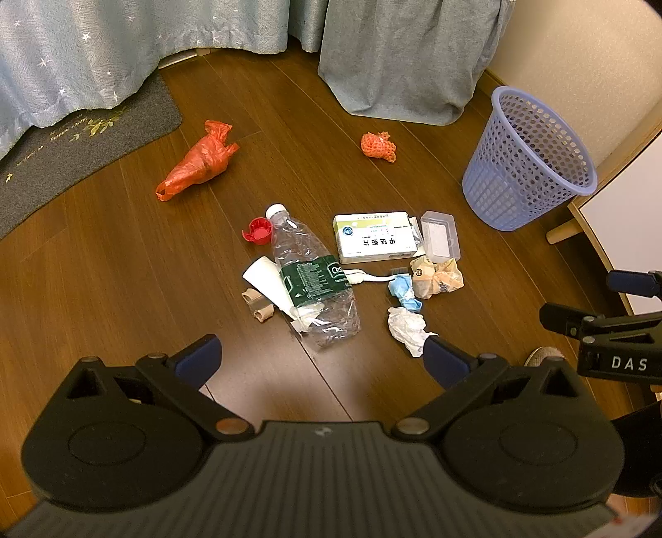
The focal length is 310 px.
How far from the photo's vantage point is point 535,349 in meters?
0.454

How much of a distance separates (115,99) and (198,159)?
32.4cm

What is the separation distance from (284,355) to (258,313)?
0.068 meters

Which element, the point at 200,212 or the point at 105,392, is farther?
the point at 200,212

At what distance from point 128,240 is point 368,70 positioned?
566 millimetres

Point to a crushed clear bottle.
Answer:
(315, 282)

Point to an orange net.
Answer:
[379, 146]

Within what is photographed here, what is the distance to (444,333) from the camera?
1.462ft

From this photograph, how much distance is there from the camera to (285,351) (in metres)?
0.404

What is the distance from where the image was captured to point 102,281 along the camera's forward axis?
1.292ft

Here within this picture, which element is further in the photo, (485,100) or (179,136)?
(485,100)

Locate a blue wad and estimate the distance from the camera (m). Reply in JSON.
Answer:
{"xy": [404, 292], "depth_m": 0.440}

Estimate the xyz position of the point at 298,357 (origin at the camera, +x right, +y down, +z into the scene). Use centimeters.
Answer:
(-3.8, 13.2, 40.3)

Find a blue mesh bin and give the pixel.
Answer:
[528,162]

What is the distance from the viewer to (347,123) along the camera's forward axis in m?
0.589

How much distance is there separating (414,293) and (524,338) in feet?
0.794

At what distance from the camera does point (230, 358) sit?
389 mm

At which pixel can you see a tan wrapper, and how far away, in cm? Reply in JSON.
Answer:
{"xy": [439, 276], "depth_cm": 44.0}

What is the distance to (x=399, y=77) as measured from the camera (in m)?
0.562

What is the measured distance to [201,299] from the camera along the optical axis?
41.3cm

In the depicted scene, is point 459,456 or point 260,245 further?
point 260,245

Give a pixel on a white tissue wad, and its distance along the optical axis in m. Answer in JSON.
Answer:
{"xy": [408, 327], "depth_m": 0.411}

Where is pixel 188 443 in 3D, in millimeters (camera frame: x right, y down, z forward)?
(-29, 38, 50)
